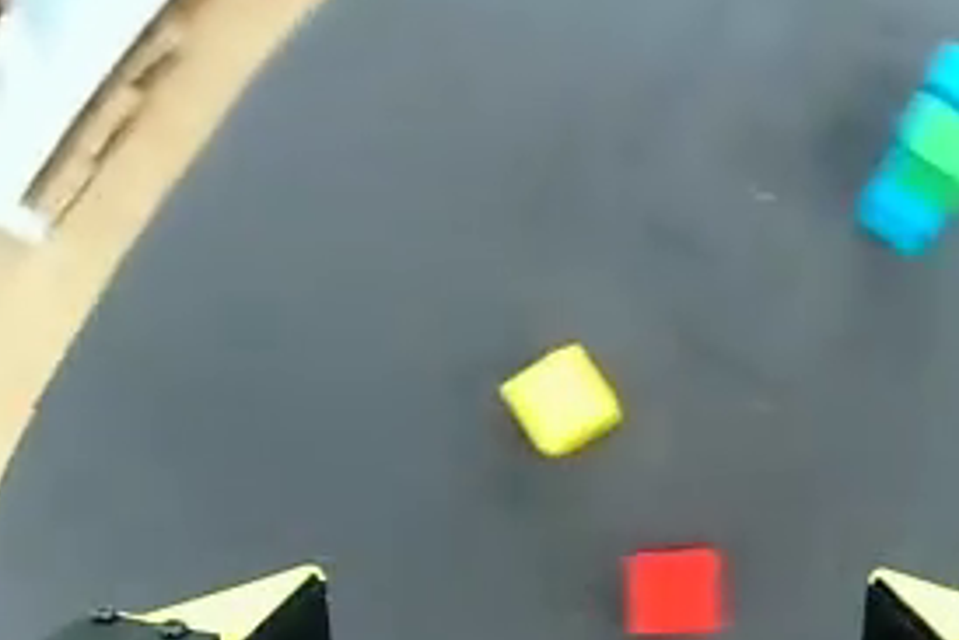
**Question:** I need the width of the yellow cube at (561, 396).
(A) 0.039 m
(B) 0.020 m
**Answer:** A

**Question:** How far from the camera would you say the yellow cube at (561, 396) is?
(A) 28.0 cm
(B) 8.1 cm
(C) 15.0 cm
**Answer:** A

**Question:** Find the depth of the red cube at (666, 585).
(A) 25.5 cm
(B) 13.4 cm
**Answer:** A

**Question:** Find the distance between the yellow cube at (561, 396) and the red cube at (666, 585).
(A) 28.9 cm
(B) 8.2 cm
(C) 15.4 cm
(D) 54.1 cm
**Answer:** B

